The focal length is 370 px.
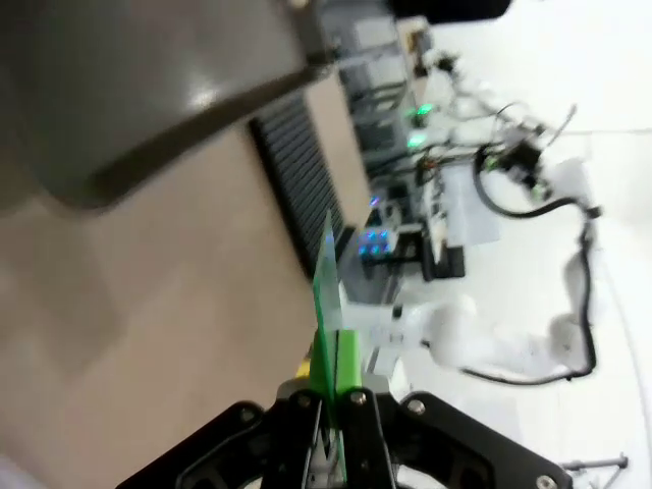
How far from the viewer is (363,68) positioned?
311.2 centimetres

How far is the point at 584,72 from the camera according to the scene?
9.149 feet

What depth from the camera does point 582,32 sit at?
255.5 cm

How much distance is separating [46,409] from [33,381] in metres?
0.03

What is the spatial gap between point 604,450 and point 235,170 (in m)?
2.93

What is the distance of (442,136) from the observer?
90.91 inches

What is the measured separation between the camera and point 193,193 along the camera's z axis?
0.39 m

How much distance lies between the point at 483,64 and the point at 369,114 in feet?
5.97

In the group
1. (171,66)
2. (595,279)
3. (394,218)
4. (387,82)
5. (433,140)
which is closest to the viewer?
(171,66)

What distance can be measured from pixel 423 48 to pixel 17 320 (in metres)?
2.66

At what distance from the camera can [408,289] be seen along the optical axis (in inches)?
140.64

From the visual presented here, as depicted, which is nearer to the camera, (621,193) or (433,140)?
(433,140)

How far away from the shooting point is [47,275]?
0.754ft

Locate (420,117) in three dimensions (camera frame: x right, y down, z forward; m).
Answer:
(0.707, -0.988, 2.585)

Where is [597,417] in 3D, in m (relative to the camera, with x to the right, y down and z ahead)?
(2.032, 1.250, 2.021)

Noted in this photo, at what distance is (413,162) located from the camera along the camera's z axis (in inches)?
89.32

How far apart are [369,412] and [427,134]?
2.49 meters

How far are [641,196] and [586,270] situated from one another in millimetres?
4100

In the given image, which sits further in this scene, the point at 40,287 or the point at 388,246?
the point at 388,246

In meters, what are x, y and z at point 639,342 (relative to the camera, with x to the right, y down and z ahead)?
(2.709, 0.803, 2.288)

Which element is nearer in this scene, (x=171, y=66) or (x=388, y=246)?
(x=171, y=66)

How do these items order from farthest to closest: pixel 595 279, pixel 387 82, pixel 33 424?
1. pixel 387 82
2. pixel 595 279
3. pixel 33 424

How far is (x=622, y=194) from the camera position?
329.5cm
